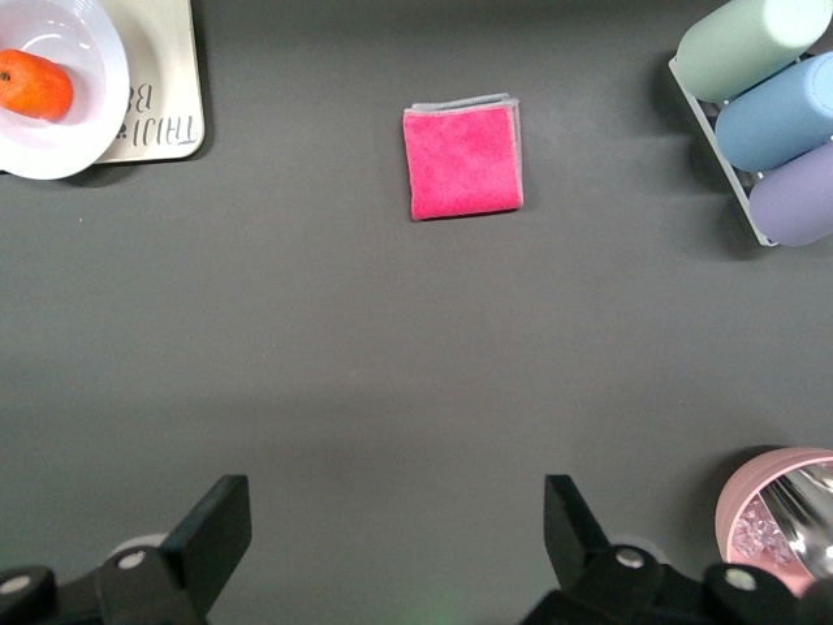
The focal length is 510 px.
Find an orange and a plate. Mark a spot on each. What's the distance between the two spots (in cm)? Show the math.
Orange: pixel (34, 82), depth ≈ 52.9 cm
Plate: pixel (69, 146), depth ≈ 59.2 cm
Difference across the image ≈ 4.7 cm
Depth difference = 59.2 - 52.9 = 6.3 cm
Distance = √(difference across the image² + depth difference²) = √(4.7² + 6.3²) = 7.9 cm
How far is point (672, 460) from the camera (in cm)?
58.4
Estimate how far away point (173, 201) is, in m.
0.591
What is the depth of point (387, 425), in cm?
61.0
